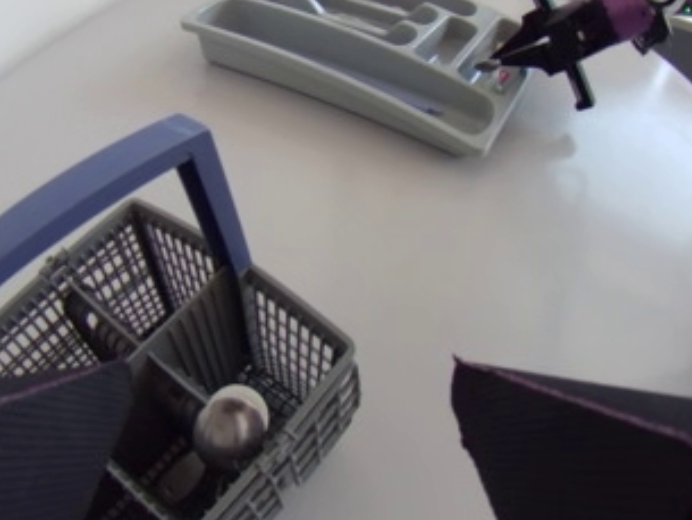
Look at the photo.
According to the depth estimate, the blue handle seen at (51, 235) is 0.13 metres from the camera.
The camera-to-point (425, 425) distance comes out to 0.32 metres.
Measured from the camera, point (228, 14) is 0.55 metres away.
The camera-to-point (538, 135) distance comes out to 0.51 metres.
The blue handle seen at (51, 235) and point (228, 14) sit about 0.52 metres from each other.
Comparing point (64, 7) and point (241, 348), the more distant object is point (64, 7).
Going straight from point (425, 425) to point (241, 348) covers 0.13 metres.
